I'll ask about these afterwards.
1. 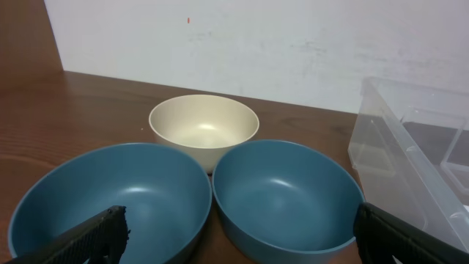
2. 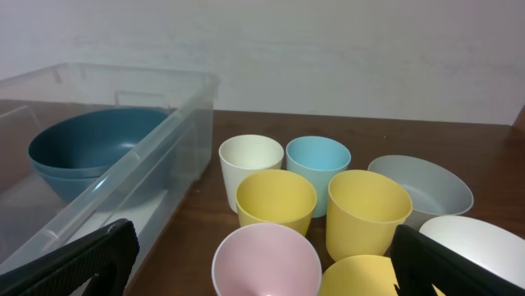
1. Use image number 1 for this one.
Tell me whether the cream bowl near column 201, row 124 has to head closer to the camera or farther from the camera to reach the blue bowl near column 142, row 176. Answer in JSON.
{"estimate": "closer"}
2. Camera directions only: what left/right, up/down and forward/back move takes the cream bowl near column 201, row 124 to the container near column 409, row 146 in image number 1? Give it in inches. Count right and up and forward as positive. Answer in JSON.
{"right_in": 9.2, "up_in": -1.1, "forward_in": -8.8}
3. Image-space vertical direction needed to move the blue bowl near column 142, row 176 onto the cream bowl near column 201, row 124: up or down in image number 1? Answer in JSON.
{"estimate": "up"}
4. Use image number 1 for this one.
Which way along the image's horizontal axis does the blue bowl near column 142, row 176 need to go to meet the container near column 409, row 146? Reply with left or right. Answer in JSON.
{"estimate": "right"}
